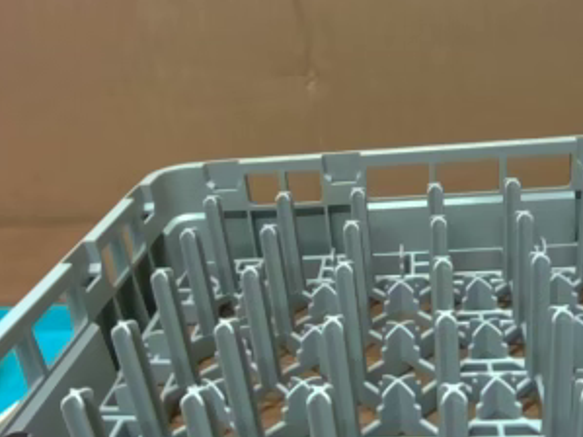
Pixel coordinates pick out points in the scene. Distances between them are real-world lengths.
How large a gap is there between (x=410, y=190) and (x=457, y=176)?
43mm

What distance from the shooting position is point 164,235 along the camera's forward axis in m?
0.489

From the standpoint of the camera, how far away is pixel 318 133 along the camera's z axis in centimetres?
60.2

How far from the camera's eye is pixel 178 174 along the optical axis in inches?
19.69

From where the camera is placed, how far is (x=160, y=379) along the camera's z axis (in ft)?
1.329

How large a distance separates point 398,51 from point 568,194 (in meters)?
0.202

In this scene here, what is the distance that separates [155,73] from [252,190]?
0.593 ft

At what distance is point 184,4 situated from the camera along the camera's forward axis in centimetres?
58.4

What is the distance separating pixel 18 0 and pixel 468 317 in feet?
1.646

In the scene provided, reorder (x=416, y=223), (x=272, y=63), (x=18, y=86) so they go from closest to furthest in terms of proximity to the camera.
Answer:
(x=416, y=223)
(x=272, y=63)
(x=18, y=86)

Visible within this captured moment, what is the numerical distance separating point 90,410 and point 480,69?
429 millimetres

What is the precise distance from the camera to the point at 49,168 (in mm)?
681

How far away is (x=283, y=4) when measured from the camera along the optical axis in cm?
56.4

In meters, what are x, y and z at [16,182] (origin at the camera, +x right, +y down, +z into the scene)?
(-0.289, -0.038, 0.697)

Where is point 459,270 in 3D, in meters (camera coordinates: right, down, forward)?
(0.127, 0.039, 0.469)

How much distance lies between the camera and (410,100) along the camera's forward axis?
0.571m

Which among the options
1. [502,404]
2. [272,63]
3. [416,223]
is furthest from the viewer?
[272,63]

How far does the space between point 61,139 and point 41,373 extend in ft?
1.253

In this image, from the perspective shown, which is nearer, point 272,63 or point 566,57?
point 566,57

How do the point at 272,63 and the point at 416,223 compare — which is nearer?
the point at 416,223

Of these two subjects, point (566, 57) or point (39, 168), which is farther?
point (39, 168)

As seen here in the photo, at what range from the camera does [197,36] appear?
592mm

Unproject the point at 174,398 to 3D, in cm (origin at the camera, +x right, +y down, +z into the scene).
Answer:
(-6.9, 10.8, 38.2)
